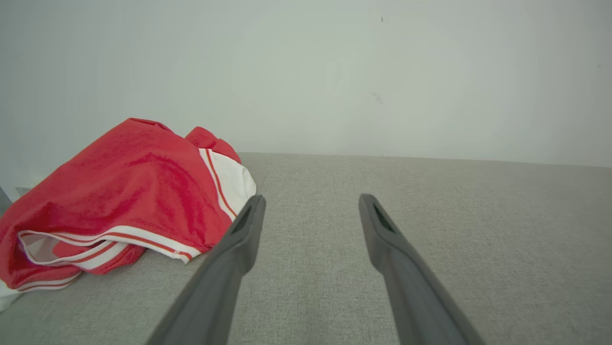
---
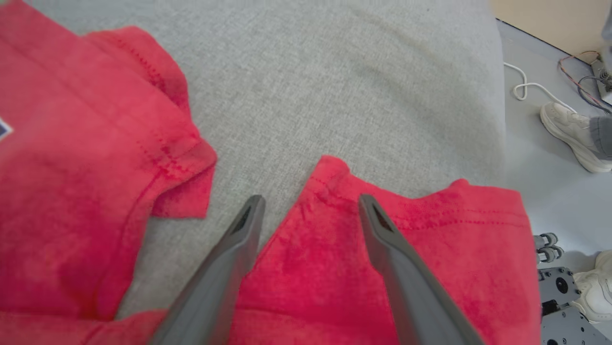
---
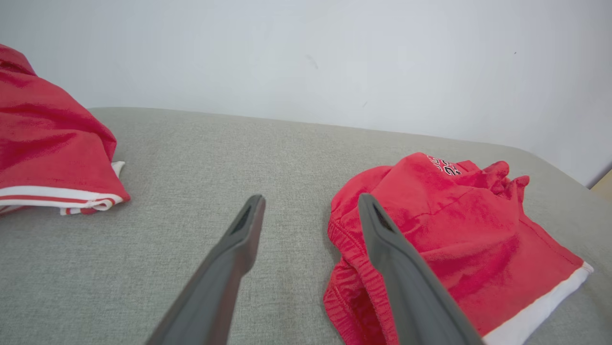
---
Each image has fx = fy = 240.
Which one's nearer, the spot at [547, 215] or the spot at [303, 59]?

the spot at [547, 215]

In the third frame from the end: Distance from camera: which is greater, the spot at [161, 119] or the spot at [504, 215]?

the spot at [161, 119]

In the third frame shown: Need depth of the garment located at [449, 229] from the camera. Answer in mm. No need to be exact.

211 mm

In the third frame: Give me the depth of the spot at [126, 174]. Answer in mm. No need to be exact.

240 mm

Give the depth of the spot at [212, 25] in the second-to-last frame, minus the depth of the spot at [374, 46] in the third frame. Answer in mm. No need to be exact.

-396 mm

